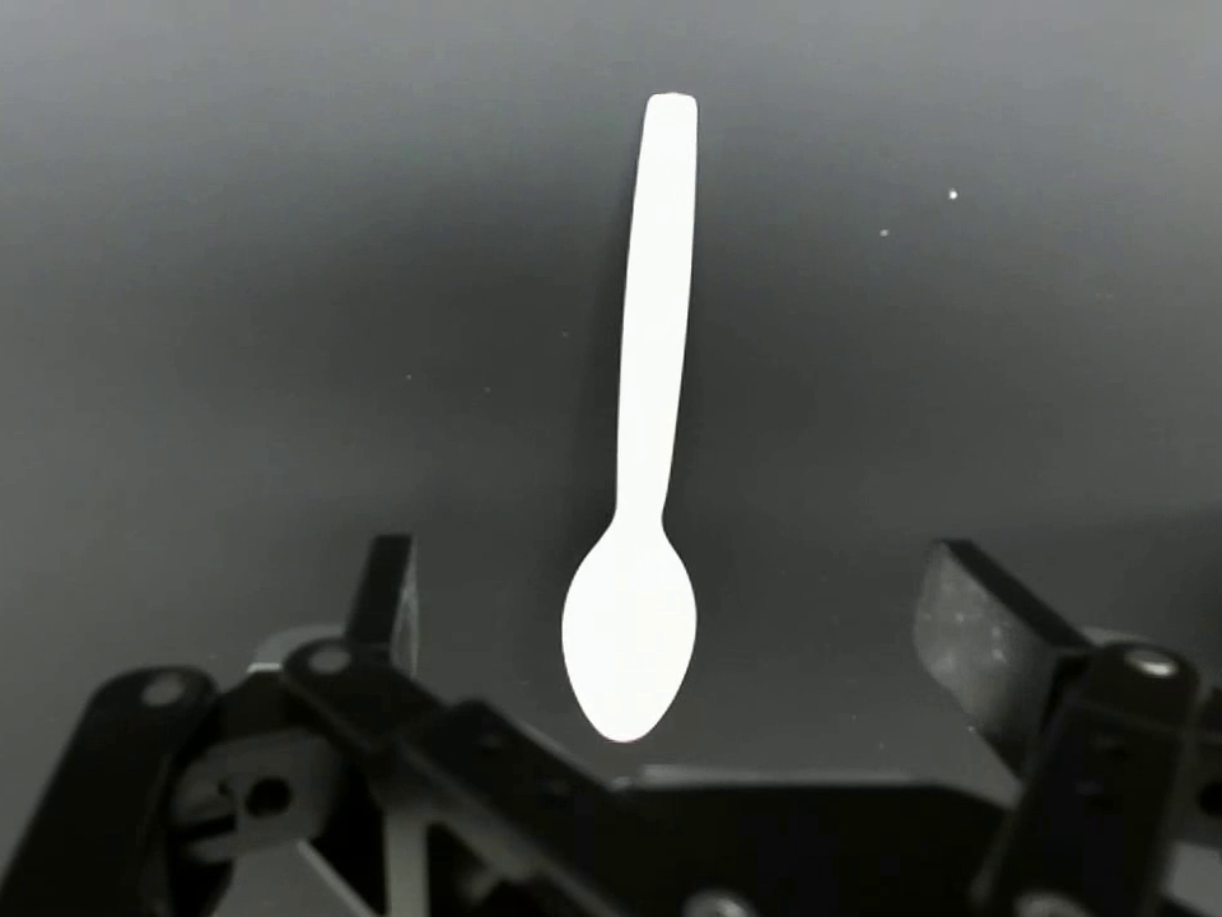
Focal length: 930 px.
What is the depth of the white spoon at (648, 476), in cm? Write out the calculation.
Physical size ≈ 15.2 cm
Edge pixels: (613, 740), (697, 109)
Apparent size = √((697 − 613)² + (740 − 109)²) = 637 px
Depth = focal length × physical size ÷ apparent size = 930 × 15.2 ÷ 637 = 22.2 cm
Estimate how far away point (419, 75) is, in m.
0.195
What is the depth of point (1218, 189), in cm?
20.0
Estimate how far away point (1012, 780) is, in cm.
25.1
